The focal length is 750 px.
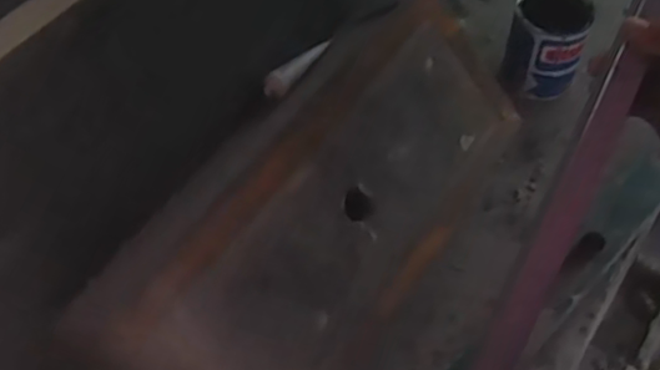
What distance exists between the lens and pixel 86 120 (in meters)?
0.607

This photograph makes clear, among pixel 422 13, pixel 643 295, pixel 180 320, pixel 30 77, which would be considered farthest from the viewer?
pixel 643 295

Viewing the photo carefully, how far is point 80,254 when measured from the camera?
2.264 feet

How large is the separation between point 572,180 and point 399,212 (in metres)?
0.211

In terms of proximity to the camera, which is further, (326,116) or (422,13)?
(422,13)

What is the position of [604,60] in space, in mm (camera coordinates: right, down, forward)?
(218, -99, 587)

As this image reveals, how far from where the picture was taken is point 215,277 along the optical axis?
64.3cm

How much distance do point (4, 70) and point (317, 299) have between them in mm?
333

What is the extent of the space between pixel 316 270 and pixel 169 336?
0.506 ft

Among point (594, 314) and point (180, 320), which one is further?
point (594, 314)

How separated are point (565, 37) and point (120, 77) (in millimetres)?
577

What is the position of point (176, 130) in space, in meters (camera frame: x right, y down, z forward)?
(-0.139, -0.050, 0.695)

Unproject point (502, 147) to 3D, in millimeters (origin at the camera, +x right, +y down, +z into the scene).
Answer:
(217, -47, 936)

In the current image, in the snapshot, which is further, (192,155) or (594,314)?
(594,314)

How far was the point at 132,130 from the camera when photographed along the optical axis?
0.647 metres

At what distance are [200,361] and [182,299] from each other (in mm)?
55

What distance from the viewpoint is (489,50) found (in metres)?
1.087

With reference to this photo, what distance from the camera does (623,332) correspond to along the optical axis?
129.2 centimetres

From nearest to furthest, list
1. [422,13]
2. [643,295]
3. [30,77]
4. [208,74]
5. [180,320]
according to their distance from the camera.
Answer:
1. [30,77]
2. [180,320]
3. [208,74]
4. [422,13]
5. [643,295]

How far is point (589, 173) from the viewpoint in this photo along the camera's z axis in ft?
1.960

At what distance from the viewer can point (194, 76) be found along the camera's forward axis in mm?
705

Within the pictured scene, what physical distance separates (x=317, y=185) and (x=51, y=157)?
234mm

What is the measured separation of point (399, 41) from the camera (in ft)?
2.583
